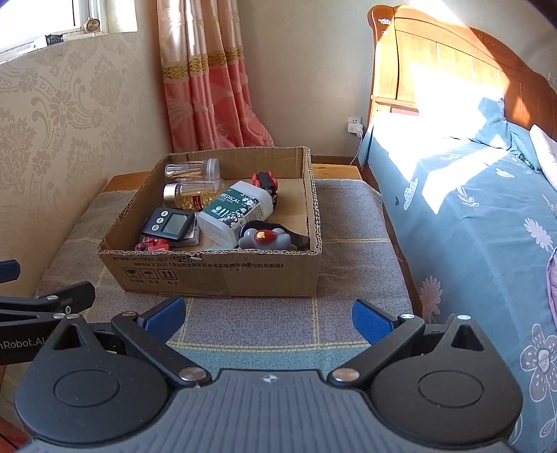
The distance from the camera to the blue floral sheet at (480,216) comes out to 55 cm.
The distance of the wooden headboard at (434,59) from the blue floral sheet at (480,216) is about 100 cm.
Looking at the cardboard box at (216,275) and the black timer at (169,224), the one further back is the black timer.
In camera coordinates, the white MEDICAL bottle at (235,216) has a depth of 31 cm.
The difference in camera distance, the wooden headboard at (434,59) minus the grey toy at (266,239), is 66 cm.
Between point (451,223) and point (407,125), the one more in the foreground is point (451,223).
